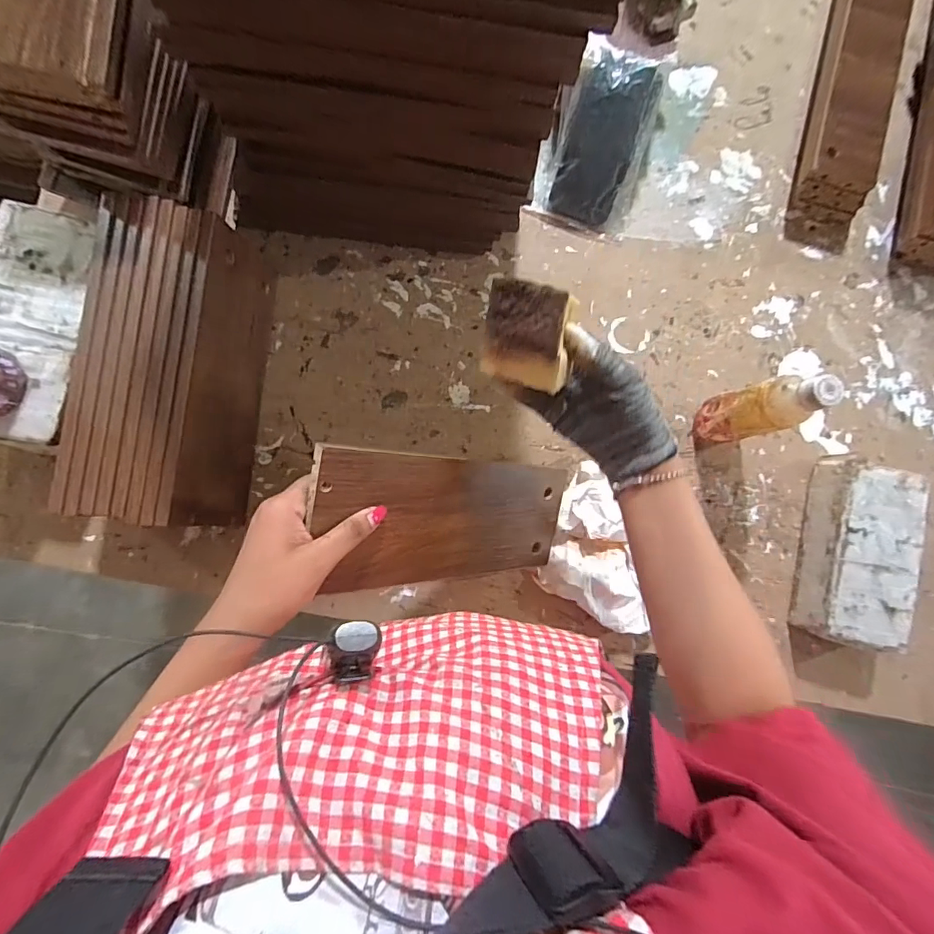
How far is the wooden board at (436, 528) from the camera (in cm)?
43.6
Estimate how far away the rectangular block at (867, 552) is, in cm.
55.0
